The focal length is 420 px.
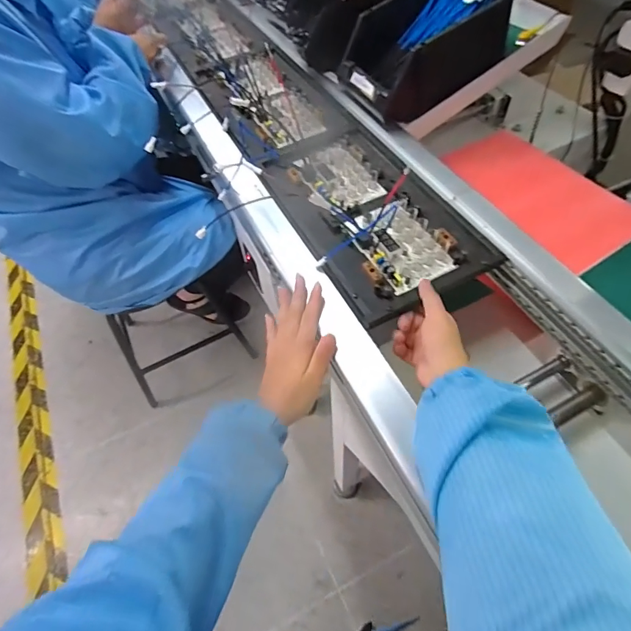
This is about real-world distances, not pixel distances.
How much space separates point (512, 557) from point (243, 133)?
0.661 m

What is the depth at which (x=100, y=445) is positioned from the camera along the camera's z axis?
3.888 ft

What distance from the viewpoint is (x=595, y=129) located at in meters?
0.810

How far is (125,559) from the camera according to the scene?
0.361m

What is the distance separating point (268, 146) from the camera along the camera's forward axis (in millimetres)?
667

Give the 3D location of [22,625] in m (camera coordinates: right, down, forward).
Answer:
(-0.212, 0.223, 0.307)

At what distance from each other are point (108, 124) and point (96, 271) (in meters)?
0.279

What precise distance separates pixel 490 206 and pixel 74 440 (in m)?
1.217

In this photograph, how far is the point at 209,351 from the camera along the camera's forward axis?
133.8cm

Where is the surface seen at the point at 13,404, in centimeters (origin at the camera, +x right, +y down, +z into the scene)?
(-92.2, 26.9, 126.4)

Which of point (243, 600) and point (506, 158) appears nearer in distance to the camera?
point (506, 158)

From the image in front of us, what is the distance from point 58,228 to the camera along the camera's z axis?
2.374ft

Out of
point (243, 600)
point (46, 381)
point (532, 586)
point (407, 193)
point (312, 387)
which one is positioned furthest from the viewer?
point (46, 381)

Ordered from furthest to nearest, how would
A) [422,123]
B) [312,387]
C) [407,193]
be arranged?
[422,123], [407,193], [312,387]

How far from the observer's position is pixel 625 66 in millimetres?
705

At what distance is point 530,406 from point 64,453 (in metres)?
1.227

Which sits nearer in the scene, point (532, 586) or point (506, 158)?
point (532, 586)

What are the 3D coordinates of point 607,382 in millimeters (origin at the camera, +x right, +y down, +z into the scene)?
(314, 72, 460)

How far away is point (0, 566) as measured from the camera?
3.404 feet

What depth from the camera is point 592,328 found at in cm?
46.7

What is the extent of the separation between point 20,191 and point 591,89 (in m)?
1.023

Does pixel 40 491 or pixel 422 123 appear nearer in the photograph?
pixel 422 123

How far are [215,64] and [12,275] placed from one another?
1.180 m
